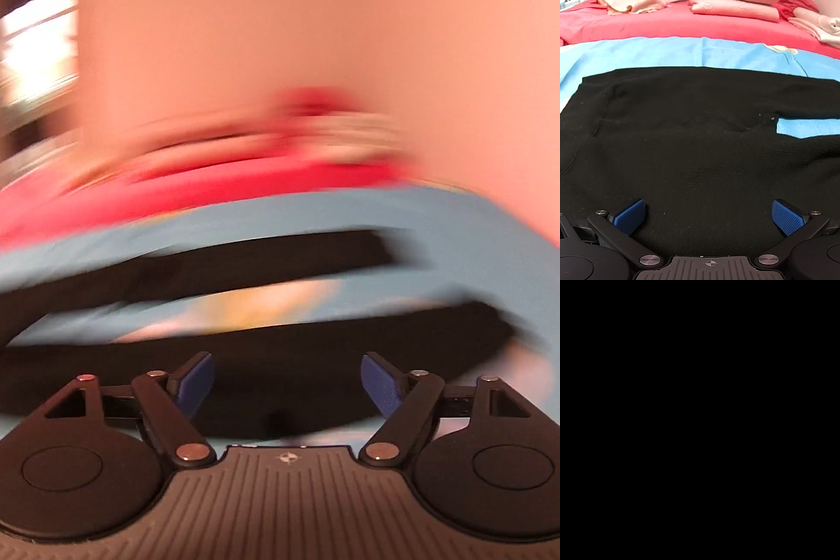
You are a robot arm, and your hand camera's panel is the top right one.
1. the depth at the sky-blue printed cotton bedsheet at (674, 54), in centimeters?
Roughly 38 cm
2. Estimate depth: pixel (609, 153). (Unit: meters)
Roughly 0.18 m
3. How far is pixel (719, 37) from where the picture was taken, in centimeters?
Roughly 82 cm
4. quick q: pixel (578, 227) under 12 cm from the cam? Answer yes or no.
Yes
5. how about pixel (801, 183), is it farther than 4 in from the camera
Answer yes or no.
Yes
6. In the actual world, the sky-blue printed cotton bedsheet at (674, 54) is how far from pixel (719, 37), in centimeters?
Roughly 55 cm
